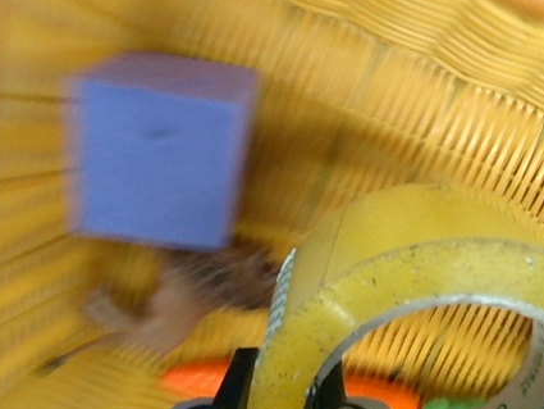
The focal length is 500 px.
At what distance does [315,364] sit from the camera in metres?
0.123

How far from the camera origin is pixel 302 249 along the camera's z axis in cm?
15.2

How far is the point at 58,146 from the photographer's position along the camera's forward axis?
23.2 centimetres

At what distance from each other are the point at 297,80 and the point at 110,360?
18.8 centimetres

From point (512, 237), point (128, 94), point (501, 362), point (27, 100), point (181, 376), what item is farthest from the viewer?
point (181, 376)

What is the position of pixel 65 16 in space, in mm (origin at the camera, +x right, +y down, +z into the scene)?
(-82, -75, 203)

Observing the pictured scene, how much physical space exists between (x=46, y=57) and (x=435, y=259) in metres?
0.174

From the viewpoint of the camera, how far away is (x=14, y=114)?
205 millimetres

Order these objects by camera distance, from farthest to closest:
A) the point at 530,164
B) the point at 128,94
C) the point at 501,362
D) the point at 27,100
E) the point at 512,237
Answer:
the point at 501,362, the point at 530,164, the point at 27,100, the point at 128,94, the point at 512,237

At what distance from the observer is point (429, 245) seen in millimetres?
109

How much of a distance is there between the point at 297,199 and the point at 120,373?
14.1 cm

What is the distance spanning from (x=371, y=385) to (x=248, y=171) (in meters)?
0.131

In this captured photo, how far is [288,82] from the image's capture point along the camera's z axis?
0.767 ft

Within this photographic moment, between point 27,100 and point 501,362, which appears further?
point 501,362

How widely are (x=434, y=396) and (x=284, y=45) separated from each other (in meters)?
0.201

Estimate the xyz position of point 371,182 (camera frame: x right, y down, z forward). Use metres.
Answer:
(0.050, -0.011, 0.243)

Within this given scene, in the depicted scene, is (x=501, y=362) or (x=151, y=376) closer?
(x=501, y=362)

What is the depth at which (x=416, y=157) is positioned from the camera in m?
0.235

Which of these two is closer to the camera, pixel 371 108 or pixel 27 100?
pixel 27 100

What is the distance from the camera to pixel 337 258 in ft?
0.407

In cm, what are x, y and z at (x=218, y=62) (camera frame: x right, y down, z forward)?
(-2.5, -6.7, 23.5)

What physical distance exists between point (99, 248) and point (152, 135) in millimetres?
112

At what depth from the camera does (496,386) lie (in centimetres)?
26.2
